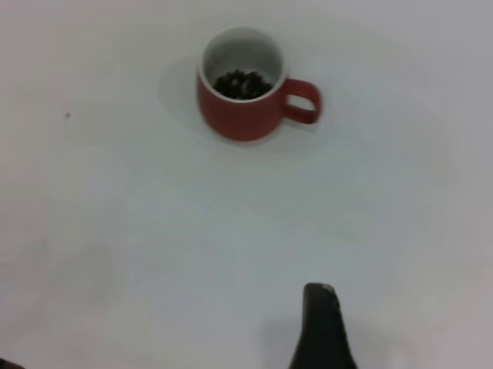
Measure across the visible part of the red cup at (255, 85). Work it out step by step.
Physical span: about 10.4 cm
Endpoints: (239, 28), (269, 133)
Span in the image = sqrt((269 - 239)^2 + (133 - 28)^2) = 109 px
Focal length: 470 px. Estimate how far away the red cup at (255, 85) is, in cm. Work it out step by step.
Distance = focal length * physical span / span in the image = 470 * 10.4 / 109 = 44.8 cm
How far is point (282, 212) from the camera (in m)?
0.464
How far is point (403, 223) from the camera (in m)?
0.462
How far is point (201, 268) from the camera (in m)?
0.447
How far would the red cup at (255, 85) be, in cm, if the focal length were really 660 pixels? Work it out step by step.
Distance = focal length * physical span / span in the image = 660 * 10.4 / 109 = 63.0 cm
